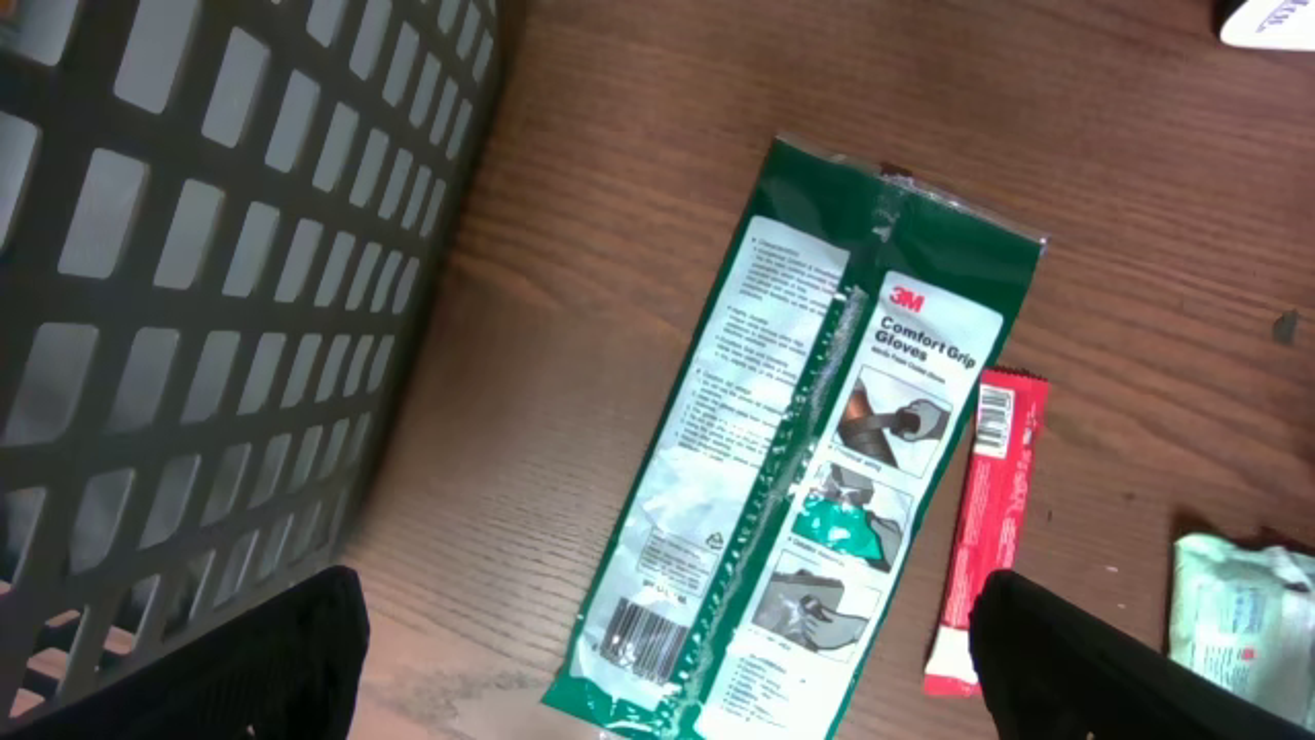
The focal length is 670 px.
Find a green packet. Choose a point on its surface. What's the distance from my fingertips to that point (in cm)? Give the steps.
Where the fingertips would meet: at (655, 607), depth ≈ 9.5 cm
Green packet: at (870, 288), depth ≈ 31.6 cm
Forward = object depth − fingertip depth = 31.6 − 9.5 = 22.1 cm
Right of the fingertips ≈ 9.9 cm
Down from the fingertips ≈ -7.3 cm
Straight-line distance = √(forward² + right² + down²) = √(22.1² + 9.9² + (-7.3)²) = 25.3 cm
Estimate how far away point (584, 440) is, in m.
0.339
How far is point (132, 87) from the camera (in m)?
0.130
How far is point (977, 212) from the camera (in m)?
0.321
